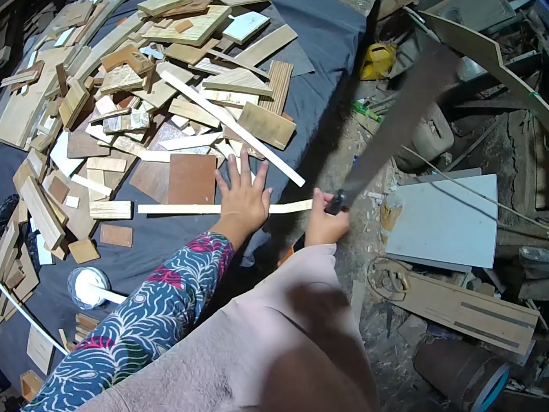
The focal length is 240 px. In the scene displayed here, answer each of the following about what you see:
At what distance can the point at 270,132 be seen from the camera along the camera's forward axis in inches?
18.13

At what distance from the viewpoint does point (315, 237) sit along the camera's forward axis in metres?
0.377

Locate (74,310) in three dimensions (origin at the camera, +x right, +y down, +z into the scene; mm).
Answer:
(-471, 252, 386)

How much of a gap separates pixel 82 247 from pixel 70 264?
0.083m

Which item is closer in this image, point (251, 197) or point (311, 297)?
point (311, 297)

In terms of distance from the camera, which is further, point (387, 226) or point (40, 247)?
point (387, 226)

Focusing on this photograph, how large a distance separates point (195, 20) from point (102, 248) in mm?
587

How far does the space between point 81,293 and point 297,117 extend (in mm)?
612

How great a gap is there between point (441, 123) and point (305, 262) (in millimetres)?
1146

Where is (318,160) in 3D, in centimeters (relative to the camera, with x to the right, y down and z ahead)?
(23.8, -24.6, 127.7)

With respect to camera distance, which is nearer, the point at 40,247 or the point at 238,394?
the point at 238,394

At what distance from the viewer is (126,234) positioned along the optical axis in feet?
1.393

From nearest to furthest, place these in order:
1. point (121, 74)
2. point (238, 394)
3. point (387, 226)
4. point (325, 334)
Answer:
point (238, 394), point (325, 334), point (121, 74), point (387, 226)

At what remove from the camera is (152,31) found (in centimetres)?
43.8

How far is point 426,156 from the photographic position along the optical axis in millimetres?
984

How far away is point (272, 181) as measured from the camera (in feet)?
1.544

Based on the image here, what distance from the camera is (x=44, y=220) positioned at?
13.49 inches

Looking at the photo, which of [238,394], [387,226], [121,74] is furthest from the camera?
[387,226]

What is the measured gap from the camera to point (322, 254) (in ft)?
1.196

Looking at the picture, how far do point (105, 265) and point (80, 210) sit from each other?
13.7 centimetres

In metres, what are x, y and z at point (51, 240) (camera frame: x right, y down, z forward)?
(-0.464, 0.070, 0.339)

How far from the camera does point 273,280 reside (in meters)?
0.374

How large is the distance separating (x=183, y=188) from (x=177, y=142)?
9.5cm
